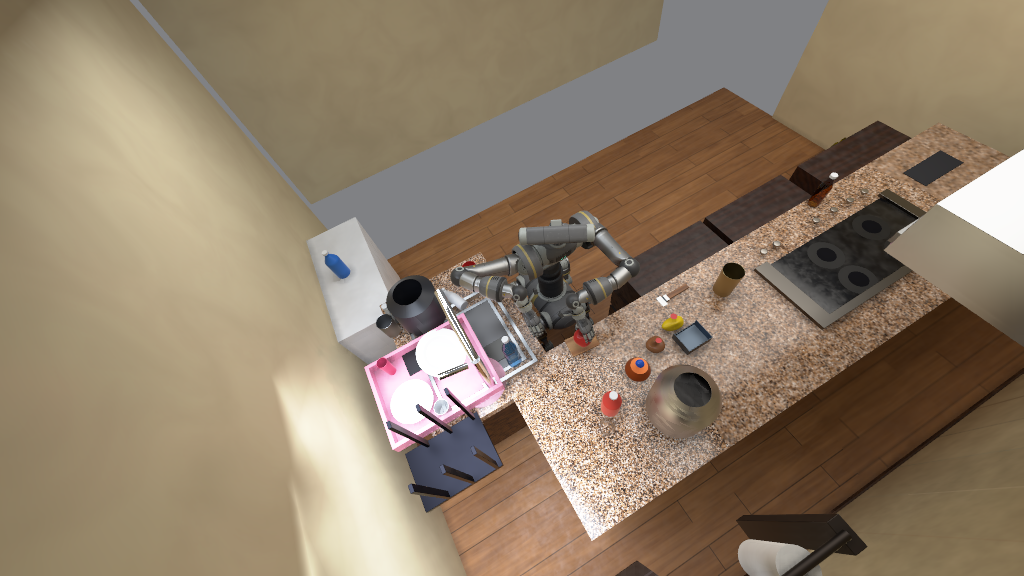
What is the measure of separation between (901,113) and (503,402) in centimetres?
369.5

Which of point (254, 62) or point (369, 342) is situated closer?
point (369, 342)

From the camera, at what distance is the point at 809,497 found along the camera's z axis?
7.390ft

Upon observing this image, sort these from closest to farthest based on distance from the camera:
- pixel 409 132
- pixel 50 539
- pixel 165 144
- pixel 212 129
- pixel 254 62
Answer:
pixel 50 539 → pixel 165 144 → pixel 212 129 → pixel 254 62 → pixel 409 132

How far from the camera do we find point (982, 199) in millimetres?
863

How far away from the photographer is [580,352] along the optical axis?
1937 mm

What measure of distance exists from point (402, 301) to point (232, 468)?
1.225 meters

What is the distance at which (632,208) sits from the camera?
3.522m

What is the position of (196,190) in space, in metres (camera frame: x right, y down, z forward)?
(-1.330, -0.411, 1.624)

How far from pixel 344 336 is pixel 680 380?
1862 millimetres

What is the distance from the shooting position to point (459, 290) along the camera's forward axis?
7.364 ft

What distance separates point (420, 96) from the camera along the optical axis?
12.761 ft

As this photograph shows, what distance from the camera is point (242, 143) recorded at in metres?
2.537

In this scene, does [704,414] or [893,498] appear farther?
[893,498]

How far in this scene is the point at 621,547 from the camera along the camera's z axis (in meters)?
2.259

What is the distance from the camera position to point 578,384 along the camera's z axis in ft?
6.133

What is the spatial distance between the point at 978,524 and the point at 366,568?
2.130m

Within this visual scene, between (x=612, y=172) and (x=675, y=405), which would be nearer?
(x=675, y=405)

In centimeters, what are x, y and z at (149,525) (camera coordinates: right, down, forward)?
(-70.8, 46.4, 75.2)

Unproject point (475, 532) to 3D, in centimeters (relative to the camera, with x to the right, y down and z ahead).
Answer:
(-22.8, 152.5, 240.2)

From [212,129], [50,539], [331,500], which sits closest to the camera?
[50,539]

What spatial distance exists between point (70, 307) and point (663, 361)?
200.5 cm

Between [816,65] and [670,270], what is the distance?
2.637 meters
